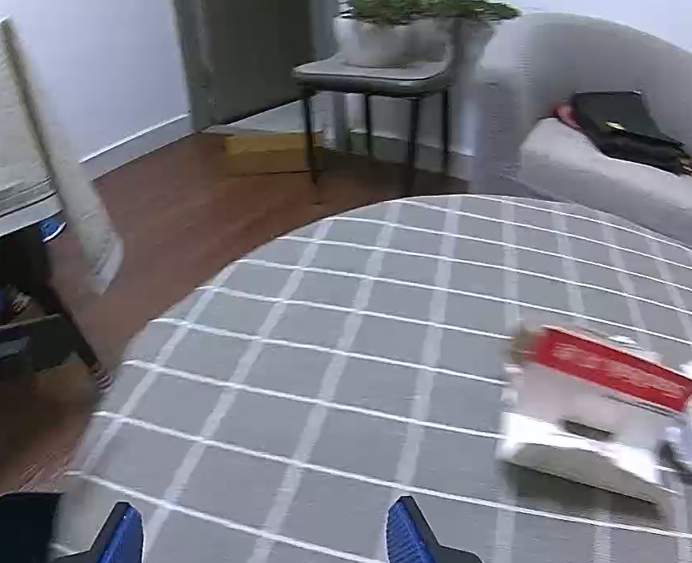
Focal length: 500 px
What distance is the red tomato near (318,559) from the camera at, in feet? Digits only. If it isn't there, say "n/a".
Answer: n/a
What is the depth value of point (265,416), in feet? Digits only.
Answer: 0.6
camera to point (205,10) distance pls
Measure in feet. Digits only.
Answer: 6.9
